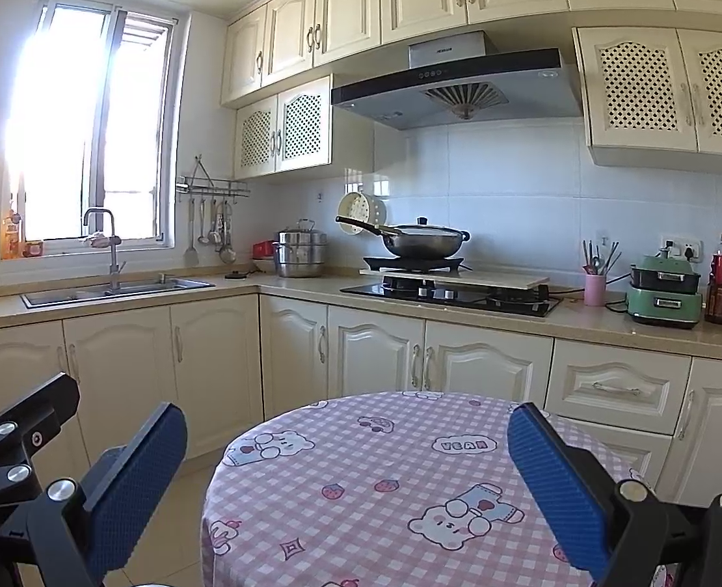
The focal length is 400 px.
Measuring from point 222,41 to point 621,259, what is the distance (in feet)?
7.775

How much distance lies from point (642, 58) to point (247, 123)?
6.489 feet

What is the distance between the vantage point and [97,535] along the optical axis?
61mm

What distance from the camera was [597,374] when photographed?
917 mm

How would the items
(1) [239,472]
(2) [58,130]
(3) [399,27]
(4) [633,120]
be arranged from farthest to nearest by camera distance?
(2) [58,130] > (3) [399,27] > (4) [633,120] > (1) [239,472]

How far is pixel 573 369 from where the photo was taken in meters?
0.959

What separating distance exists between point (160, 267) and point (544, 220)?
1.823 meters

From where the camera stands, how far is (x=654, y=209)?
1.196 m

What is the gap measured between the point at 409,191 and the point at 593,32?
1124 millimetres

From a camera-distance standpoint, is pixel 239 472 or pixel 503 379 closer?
pixel 239 472

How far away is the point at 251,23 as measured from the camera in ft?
6.001

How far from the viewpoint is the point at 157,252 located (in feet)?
6.118

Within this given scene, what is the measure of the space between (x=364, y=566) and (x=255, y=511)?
0.142 metres

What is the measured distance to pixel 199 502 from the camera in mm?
1311

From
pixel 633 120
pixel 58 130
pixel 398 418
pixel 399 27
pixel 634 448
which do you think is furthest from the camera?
pixel 58 130

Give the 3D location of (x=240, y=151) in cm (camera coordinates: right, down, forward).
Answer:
(-68.9, -81.9, 213.8)

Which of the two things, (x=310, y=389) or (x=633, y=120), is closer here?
(x=633, y=120)

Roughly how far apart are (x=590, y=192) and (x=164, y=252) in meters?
2.001

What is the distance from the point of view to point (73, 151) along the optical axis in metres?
1.536

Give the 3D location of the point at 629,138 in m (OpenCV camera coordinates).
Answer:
(0.847, -0.481, 0.986)

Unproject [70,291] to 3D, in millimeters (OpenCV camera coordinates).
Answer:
(-1225, -6, 1377)

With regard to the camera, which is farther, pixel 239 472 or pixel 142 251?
pixel 142 251

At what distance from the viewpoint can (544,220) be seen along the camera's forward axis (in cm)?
148.4
